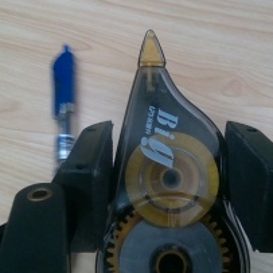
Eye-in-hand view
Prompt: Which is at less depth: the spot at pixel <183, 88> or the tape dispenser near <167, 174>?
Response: the tape dispenser near <167, 174>

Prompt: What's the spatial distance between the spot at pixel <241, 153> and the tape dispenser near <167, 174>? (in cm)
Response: 2.4 cm

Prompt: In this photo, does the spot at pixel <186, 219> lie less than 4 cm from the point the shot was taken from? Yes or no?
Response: no

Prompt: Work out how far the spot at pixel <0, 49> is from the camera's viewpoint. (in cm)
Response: 22.0 cm

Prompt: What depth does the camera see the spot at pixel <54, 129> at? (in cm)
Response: 18.4 cm

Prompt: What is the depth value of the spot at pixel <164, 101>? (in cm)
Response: 9.4 cm

